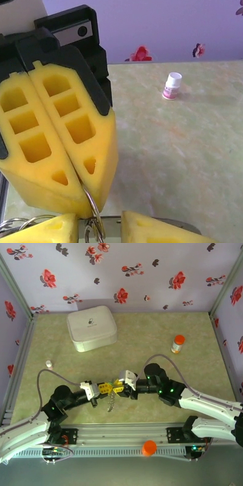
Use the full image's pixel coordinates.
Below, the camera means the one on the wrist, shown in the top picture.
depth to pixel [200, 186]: 355 millimetres
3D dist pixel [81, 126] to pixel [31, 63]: 37 millimetres
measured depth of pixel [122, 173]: 356 millimetres
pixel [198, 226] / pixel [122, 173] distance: 122 millimetres
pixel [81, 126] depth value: 98 millimetres
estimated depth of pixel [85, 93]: 101 millimetres
